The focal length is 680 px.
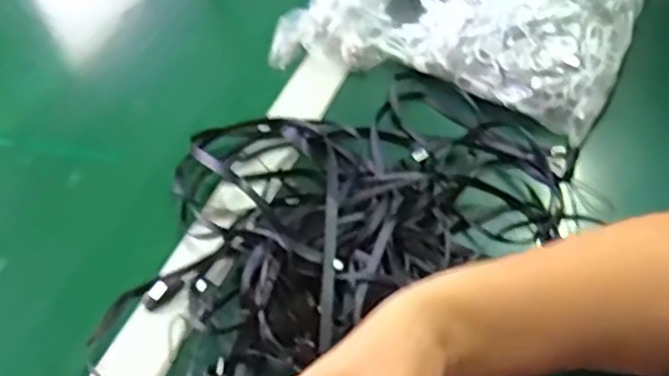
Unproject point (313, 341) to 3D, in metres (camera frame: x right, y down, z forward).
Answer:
(-0.010, 0.093, 0.447)

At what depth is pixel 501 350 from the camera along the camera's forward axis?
1.230ft

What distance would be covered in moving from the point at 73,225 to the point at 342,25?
0.26m

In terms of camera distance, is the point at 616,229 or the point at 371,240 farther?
the point at 371,240

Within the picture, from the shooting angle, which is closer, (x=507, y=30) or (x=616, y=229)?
(x=616, y=229)

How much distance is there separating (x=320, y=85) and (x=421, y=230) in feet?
0.60

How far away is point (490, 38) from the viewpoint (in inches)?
21.12

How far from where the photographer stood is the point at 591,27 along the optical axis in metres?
0.52

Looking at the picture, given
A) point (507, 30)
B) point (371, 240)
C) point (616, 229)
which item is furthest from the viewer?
point (507, 30)

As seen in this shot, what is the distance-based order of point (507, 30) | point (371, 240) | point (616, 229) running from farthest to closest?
point (507, 30) > point (371, 240) > point (616, 229)

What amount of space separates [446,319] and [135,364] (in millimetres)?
221

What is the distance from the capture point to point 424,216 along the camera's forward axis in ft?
1.62

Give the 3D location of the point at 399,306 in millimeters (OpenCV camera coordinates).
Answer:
(35, 60, 358)

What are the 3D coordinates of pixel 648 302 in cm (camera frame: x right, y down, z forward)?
(17.6, 6.5, 36.7)

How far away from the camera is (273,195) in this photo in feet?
1.77

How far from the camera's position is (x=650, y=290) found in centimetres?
36.7

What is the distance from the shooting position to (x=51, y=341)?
528 mm

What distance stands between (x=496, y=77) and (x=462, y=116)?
0.148ft

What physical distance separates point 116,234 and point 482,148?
0.29 m

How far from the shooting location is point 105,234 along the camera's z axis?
579 mm

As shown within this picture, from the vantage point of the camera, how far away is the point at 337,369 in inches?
13.04

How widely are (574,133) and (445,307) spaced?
22.8 cm
